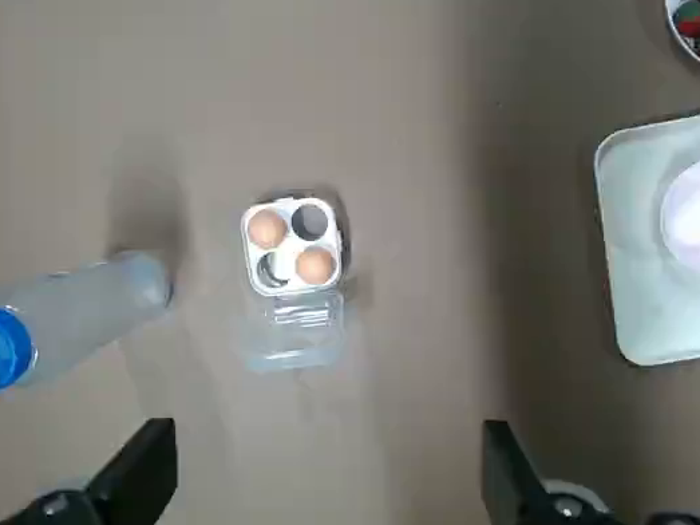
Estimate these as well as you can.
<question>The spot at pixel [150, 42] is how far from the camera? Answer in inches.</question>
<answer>22.8in.</answer>
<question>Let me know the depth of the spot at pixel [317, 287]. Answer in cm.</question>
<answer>57.0cm.</answer>
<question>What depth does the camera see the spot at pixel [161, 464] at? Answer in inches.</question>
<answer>5.2in.</answer>
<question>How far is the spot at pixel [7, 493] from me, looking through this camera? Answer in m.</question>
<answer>0.668m.</answer>
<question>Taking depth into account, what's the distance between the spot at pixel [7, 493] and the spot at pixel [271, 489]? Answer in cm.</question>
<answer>34.2cm.</answer>
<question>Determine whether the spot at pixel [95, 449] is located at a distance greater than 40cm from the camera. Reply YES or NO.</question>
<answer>YES.</answer>
